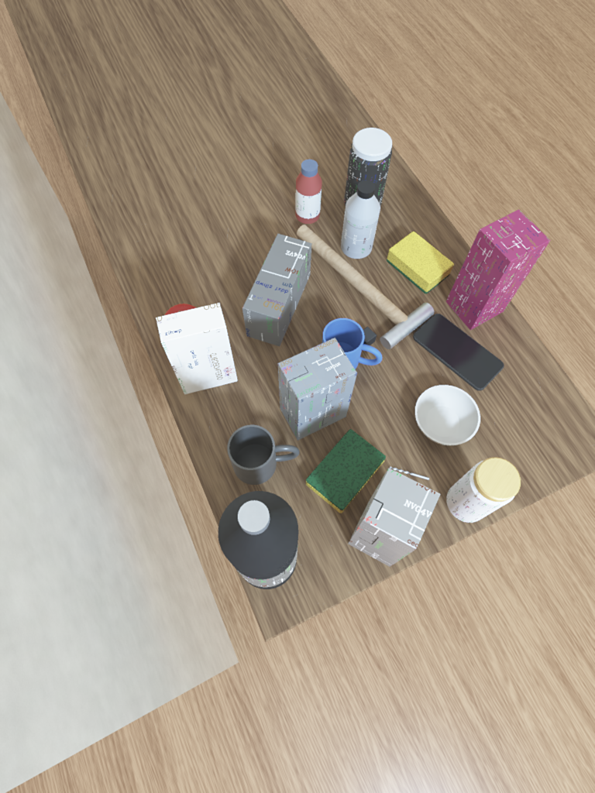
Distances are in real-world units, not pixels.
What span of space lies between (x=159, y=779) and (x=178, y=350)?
4.059ft

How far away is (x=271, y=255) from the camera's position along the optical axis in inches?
35.58

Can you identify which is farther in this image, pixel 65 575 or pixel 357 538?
pixel 357 538

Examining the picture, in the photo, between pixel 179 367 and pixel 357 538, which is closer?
pixel 357 538

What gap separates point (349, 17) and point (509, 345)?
2554 millimetres

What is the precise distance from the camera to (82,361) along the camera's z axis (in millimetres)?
1050

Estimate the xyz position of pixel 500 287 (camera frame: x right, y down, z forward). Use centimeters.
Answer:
(32.8, -17.5, 84.9)

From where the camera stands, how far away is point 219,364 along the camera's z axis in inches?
32.90

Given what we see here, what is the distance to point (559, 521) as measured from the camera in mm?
1654

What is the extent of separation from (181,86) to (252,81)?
0.534 feet

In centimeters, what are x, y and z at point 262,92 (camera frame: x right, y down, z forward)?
(-8.1, -69.8, 120.8)

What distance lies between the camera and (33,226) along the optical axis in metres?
1.163

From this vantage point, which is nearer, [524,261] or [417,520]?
[417,520]

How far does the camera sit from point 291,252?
0.907 meters

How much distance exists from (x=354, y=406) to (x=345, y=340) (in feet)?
0.404

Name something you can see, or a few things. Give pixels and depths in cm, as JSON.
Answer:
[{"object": "box", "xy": [315, 388], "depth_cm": 72.0}]

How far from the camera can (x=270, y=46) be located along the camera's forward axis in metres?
1.275

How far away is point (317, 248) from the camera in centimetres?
100.1
